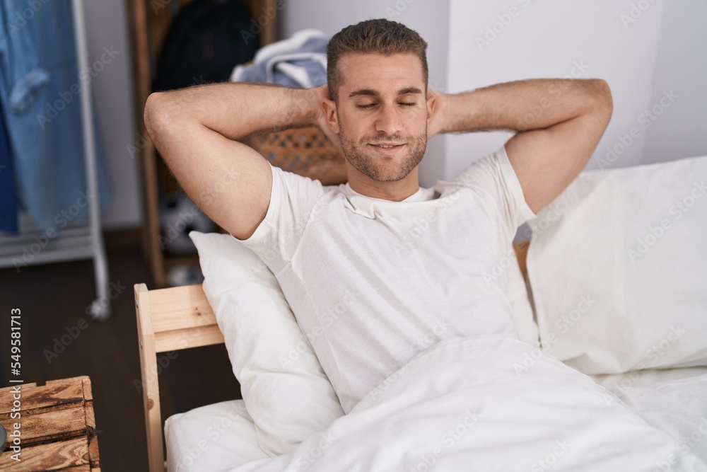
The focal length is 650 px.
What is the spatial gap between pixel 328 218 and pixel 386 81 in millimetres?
287

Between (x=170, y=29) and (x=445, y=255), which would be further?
(x=170, y=29)

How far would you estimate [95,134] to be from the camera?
292 centimetres

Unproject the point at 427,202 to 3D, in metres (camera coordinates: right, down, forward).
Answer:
(0.15, -0.07, 1.31)

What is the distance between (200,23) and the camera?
2541 millimetres

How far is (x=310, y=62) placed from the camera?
1.71 meters

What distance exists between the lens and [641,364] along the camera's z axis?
1.31 metres

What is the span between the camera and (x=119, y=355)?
2264mm

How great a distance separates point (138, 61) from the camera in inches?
101

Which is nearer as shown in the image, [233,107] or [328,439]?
[328,439]

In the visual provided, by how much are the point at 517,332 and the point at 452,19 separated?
72cm

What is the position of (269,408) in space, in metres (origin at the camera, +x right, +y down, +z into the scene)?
(-0.15, 0.30, 1.14)

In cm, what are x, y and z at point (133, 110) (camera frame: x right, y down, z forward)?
(-100, -57, 295)

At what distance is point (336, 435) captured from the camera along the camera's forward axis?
3.10 ft

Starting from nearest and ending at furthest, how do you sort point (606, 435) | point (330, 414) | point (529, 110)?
point (606, 435), point (330, 414), point (529, 110)

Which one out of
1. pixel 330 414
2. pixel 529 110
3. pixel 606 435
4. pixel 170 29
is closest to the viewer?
pixel 606 435

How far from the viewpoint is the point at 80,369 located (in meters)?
2.16

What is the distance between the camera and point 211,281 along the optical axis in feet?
4.11

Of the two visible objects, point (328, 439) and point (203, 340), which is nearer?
point (328, 439)

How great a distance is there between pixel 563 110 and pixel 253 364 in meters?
0.85

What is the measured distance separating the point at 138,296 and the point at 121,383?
1065 mm

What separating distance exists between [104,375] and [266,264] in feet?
3.74

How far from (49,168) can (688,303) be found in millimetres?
2225
